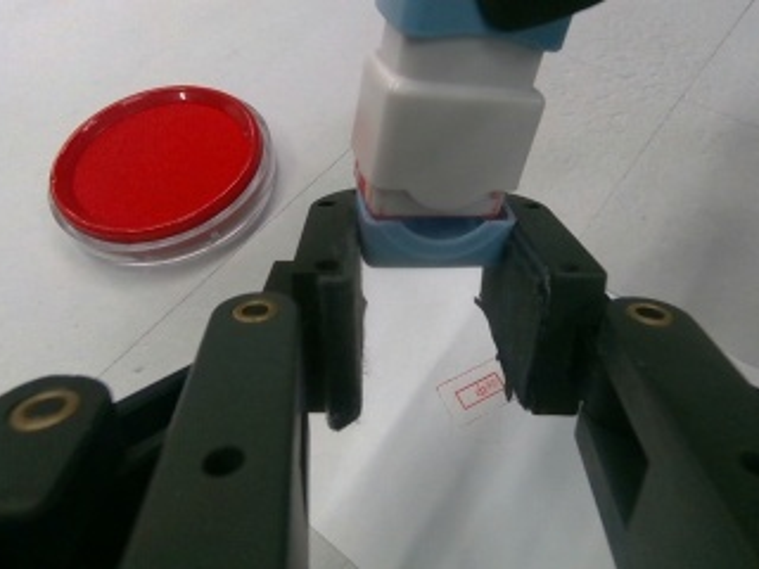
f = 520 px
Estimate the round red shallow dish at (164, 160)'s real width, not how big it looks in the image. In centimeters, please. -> About 7 cm.
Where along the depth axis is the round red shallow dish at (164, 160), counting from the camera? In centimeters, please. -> About 19 cm.
